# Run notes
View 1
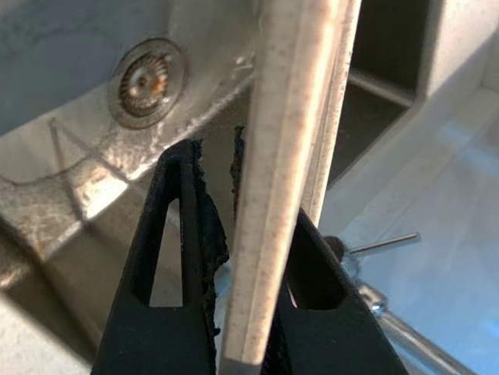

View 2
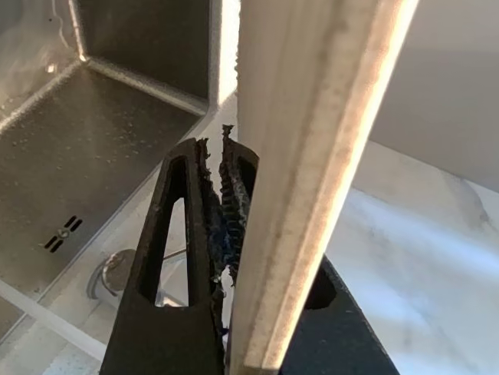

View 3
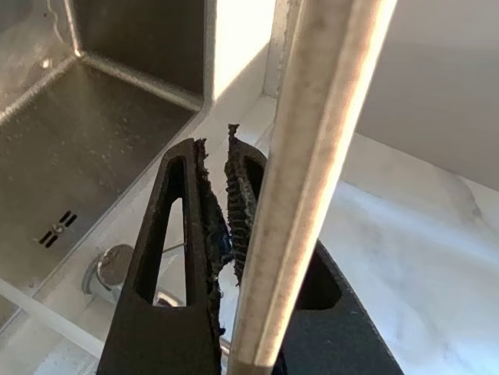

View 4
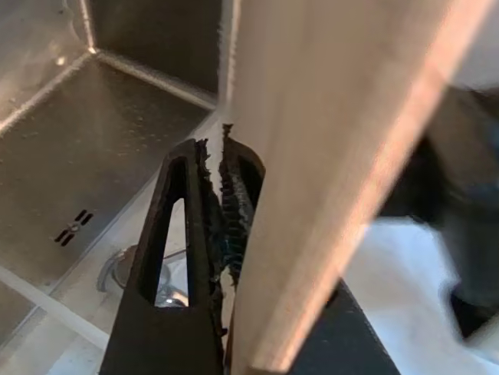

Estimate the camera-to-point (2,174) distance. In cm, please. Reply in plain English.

About 54.4 cm from the camera.

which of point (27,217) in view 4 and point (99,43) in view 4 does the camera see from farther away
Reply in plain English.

Point (99,43) in view 4 sits farther back.

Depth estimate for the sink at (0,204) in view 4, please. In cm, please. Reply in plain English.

52.4 cm, roughly.

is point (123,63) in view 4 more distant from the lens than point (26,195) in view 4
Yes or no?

Yes

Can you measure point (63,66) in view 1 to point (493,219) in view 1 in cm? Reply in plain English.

roughly 56.3 cm

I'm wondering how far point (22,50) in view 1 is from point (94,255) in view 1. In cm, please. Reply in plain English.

About 26.2 cm, straight-line.

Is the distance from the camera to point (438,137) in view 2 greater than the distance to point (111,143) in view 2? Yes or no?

Yes

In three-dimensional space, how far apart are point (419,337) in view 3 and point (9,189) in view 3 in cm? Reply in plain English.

That's roughly 50.4 cm.

